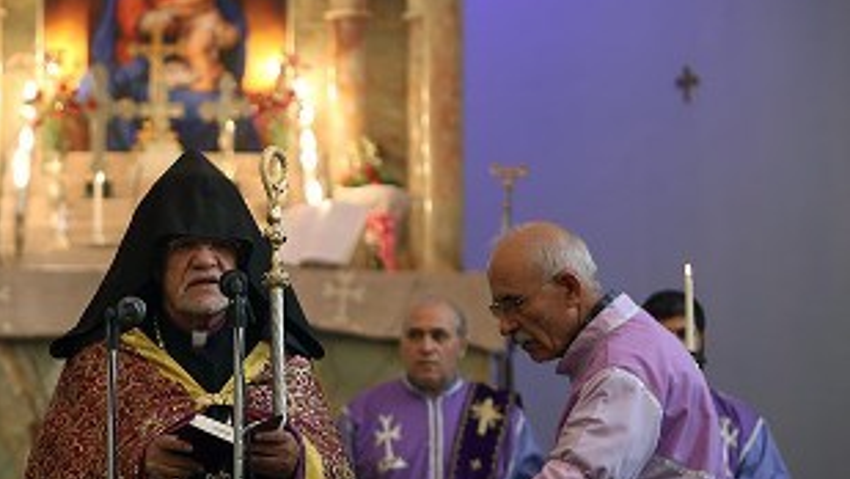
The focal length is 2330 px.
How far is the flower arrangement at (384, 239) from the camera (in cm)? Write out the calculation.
Edge pixels: (380, 209), (385, 269)
Real size ~ 29.2 cm
Size in the image = sqrt((385 - 380)**2 + (269 - 209)**2) = 60 px
Depth = focal length * real size / size in the image = 2330 * 29.2 / 60 = 1133.9 cm
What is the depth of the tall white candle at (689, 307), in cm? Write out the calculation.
Edge pixels: (686, 263), (692, 352)
Real size ~ 26.5 cm
Size in the image = sqrt((692 - 686)**2 + (352 - 263)**2) = 89 px
Depth = focal length * real size / size in the image = 2330 * 26.5 / 89 = 693.8 cm
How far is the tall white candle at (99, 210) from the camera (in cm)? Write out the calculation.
Edge pixels: (99, 166), (96, 245)
Real size ~ 39.9 cm
Size in the image = sqrt((99 - 96)**2 + (245 - 166)**2) = 79 px
Depth = focal length * real size / size in the image = 2330 * 39.9 / 79 = 1176.8 cm
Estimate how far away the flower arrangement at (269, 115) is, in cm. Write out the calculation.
Edge pixels: (272, 90), (272, 145)
Real size ~ 28.8 cm
Size in the image = 145 - 90 = 55 px
Depth = focal length * real size / size in the image = 2330 * 28.8 / 55 = 1220.1 cm
